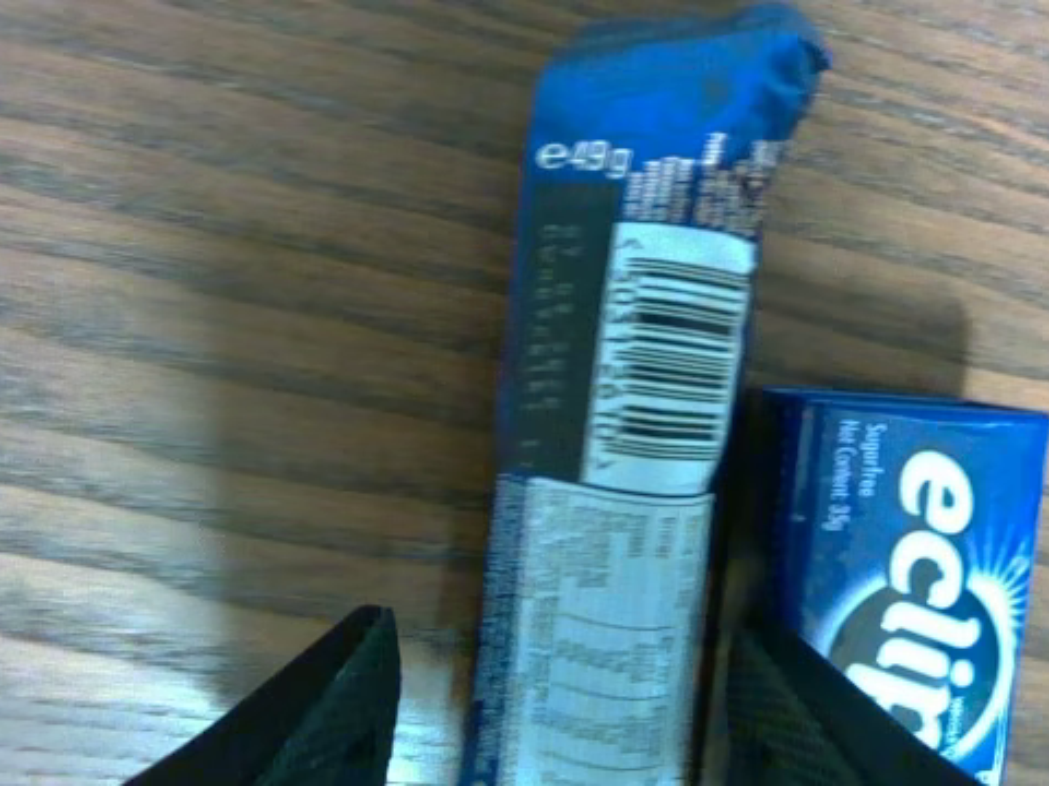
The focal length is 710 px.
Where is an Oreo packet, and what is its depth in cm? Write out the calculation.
Position in the image: (672, 101)
Edges: (503, 371), (728, 415)
Size in the image = √((728 − 503)² + (415 − 371)²) = 229 px
Real size ≈ 2.9 cm
Distance from the camera = focal length × real size ÷ size in the image = 710 × 2.9 ÷ 229 = 9.0 cm
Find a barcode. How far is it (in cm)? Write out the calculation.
Position in the image: (676, 302)
Edges: (599, 350), (737, 370)
Size in the image = √((737 − 599)² + (370 − 350)²) = 139 px
Real size ≈ 1.6 cm
Distance from the camera = focal length × real size ÷ size in the image = 710 × 1.6 ÷ 139 = 8.2 cm
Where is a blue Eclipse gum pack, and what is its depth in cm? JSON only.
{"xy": [905, 511], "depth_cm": 9.2}
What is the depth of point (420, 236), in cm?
10.2
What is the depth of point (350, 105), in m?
0.10
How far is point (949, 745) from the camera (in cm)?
9.6
